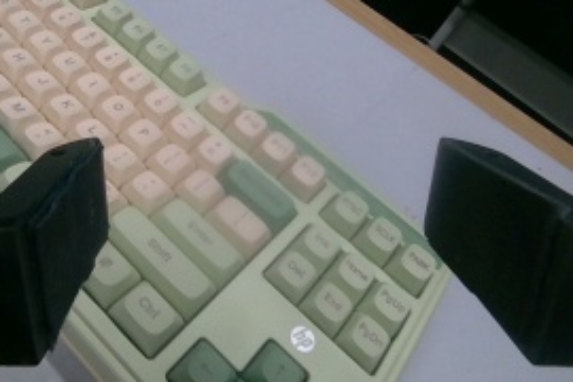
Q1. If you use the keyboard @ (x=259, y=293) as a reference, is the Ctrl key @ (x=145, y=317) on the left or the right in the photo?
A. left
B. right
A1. A.

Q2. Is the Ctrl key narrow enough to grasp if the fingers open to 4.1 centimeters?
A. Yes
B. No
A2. A.

